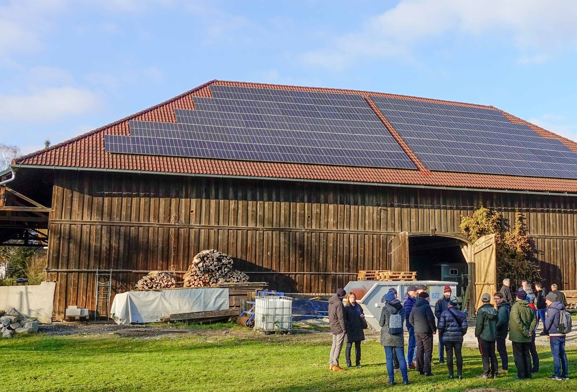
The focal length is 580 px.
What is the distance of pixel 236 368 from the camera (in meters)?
12.0

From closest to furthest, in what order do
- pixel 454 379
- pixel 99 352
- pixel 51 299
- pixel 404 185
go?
1. pixel 454 379
2. pixel 99 352
3. pixel 51 299
4. pixel 404 185

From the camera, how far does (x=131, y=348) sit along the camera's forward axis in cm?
1460

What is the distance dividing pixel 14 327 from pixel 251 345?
686cm

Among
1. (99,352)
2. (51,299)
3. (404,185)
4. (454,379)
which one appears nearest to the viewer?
(454,379)

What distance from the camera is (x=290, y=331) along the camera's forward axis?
17.2m

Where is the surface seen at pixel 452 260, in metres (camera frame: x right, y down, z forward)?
(7.77, 3.07, 27.27)

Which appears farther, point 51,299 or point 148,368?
point 51,299

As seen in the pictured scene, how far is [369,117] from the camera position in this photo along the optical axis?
2841cm

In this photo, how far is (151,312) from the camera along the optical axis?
18.9m

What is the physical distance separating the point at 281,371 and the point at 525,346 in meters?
4.71

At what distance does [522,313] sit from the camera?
1070 cm

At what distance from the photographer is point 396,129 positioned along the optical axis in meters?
27.8

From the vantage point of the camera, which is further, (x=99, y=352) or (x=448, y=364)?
(x=99, y=352)

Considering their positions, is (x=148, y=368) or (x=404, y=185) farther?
(x=404, y=185)

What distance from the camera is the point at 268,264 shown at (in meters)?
22.3

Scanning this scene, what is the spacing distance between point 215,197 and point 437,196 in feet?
30.8

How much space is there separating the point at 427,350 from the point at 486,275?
40.6ft

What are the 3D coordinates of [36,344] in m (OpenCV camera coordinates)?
(-6.50, 3.84, 14.84)

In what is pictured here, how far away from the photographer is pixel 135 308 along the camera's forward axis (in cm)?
1883

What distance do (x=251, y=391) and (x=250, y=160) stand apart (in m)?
13.5

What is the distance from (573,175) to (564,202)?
1537mm

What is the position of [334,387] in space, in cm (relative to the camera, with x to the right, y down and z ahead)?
(80, 338, 1012)
